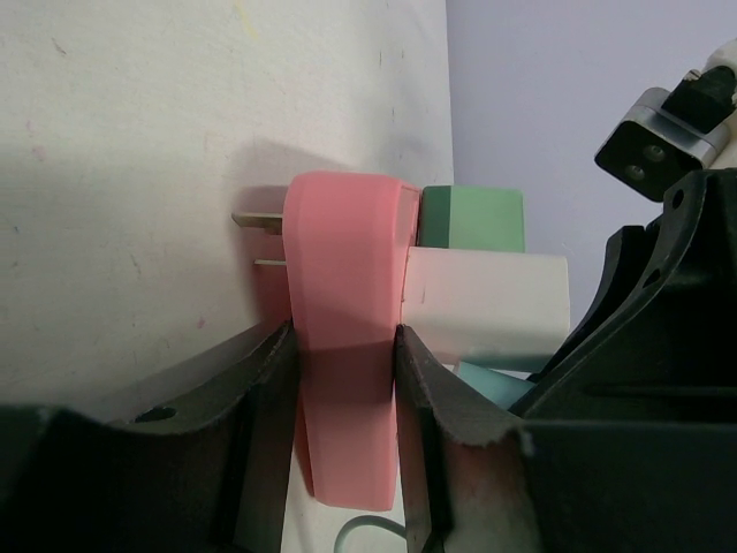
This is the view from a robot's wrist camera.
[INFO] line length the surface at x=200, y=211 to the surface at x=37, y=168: 4 centimetres
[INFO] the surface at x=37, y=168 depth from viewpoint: 8 centimetres
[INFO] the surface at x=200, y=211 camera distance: 12 centimetres
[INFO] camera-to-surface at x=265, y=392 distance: 9 centimetres
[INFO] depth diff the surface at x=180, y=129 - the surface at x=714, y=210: -4 centimetres
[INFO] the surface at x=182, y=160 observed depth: 11 centimetres
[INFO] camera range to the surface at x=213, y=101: 13 centimetres
